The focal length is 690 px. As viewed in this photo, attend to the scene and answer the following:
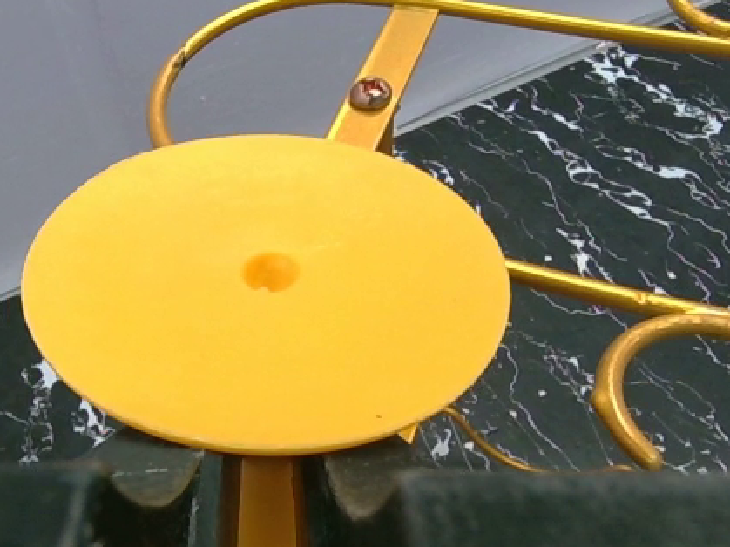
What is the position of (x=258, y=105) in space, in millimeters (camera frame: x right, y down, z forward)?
(-94, -148, 595)

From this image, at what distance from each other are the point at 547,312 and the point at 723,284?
0.135m

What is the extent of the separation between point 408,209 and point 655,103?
654 millimetres

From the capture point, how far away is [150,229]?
0.109 m

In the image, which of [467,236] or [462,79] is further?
[462,79]

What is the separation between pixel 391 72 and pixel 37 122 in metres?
0.423

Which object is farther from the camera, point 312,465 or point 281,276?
point 281,276

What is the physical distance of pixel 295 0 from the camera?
18.5cm

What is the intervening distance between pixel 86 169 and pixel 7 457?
23.4 centimetres

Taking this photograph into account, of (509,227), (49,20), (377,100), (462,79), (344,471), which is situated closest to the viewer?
(344,471)

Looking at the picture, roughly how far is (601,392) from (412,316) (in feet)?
0.102

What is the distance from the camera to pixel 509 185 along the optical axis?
0.620 metres

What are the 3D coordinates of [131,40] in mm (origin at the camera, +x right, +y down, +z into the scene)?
(-175, -176, 495)

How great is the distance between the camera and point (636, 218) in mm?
593

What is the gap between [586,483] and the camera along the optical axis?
0.117 ft

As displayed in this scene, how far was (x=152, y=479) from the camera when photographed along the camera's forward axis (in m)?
0.072

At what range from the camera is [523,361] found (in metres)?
0.502

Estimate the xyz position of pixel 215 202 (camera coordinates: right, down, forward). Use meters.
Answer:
(-0.026, -0.012, 0.116)

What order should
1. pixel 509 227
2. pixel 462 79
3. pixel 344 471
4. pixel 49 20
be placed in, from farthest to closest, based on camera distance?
pixel 462 79
pixel 509 227
pixel 49 20
pixel 344 471

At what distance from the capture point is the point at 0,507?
3.1 centimetres

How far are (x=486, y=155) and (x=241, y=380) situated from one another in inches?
23.03

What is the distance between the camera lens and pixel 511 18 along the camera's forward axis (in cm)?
17.2

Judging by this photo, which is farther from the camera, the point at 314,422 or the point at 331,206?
the point at 331,206
